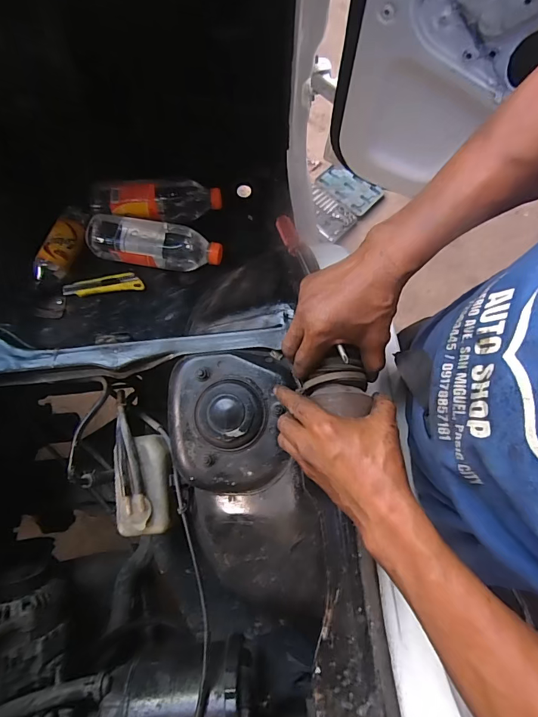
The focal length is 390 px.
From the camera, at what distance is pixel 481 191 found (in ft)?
1.049

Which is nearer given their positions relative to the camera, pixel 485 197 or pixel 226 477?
pixel 485 197

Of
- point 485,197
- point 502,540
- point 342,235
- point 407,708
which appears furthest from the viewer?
point 342,235

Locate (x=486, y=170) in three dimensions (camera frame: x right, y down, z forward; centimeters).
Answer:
(17.5, -15.1, 31.6)

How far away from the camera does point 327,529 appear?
1.459 feet

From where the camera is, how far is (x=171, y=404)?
0.494m

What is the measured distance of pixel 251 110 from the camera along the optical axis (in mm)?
789

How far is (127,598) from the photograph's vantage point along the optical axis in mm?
683

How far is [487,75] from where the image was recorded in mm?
560

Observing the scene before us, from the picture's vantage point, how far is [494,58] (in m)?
0.538

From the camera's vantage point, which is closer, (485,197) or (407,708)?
(485,197)

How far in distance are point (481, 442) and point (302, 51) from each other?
0.708 metres

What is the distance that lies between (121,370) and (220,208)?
418 mm

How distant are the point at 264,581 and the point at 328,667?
0.120m

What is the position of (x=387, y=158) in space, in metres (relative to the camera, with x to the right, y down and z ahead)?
(0.233, -0.392, 0.769)

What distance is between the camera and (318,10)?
60.6cm

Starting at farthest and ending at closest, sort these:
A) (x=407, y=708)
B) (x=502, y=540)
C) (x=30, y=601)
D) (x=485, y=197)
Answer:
(x=30, y=601) > (x=407, y=708) > (x=485, y=197) > (x=502, y=540)

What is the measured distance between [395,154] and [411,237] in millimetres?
518

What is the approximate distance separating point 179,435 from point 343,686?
318mm

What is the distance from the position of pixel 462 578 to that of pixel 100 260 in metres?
0.745

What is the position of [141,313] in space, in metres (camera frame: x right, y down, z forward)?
(-0.242, -0.085, 0.741)

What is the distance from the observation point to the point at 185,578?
0.642m

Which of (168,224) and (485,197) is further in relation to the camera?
(168,224)
